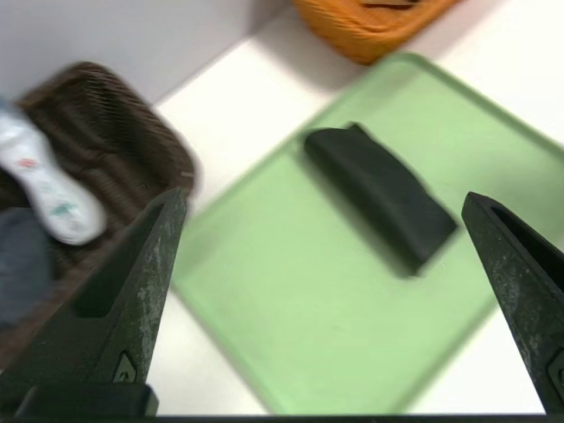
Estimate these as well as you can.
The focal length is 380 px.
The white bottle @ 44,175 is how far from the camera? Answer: around 34.8 cm
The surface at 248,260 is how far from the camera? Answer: around 38.6 cm
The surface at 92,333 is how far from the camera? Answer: around 7.1 cm
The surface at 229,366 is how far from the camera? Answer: around 35.1 cm
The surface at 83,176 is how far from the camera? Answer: around 43.8 cm
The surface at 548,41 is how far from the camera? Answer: around 44.6 cm
